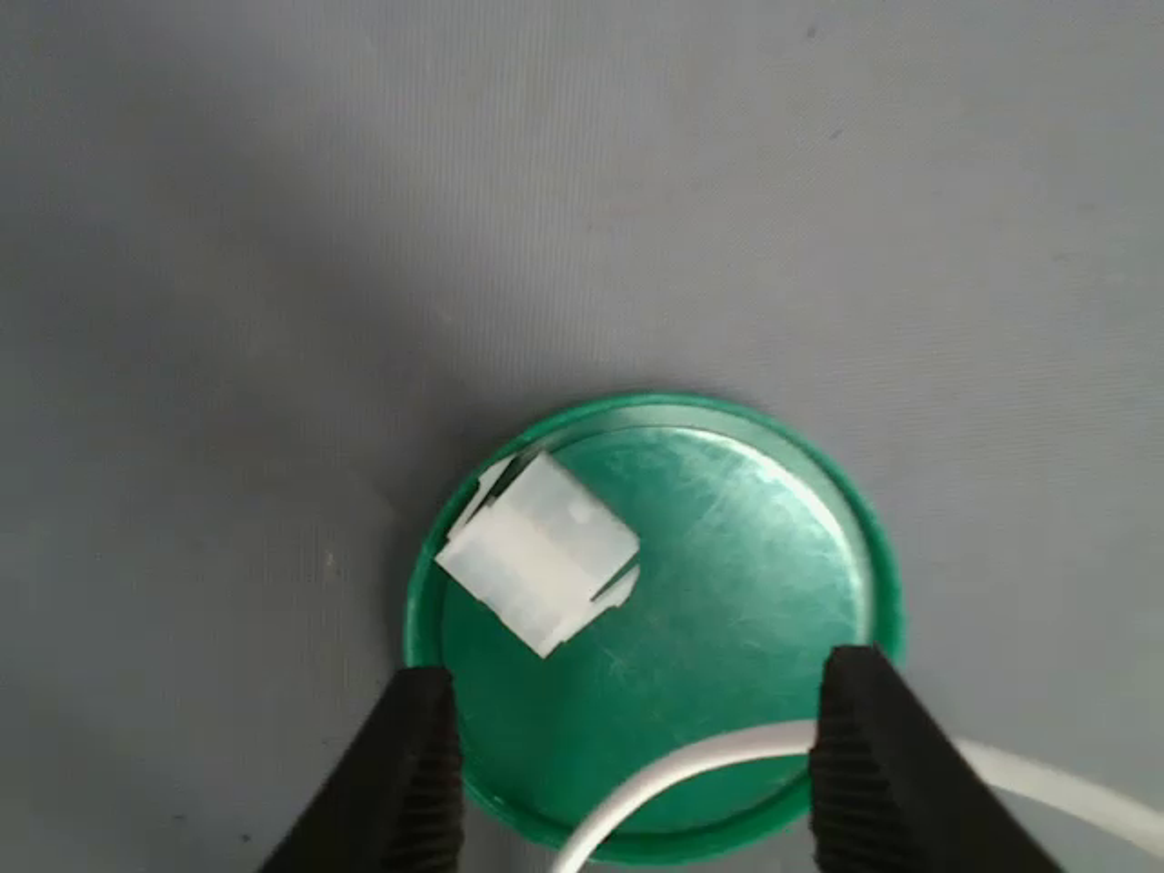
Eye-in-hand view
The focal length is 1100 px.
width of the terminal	0.03 m
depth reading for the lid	0.20 m
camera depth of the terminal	0.20 m
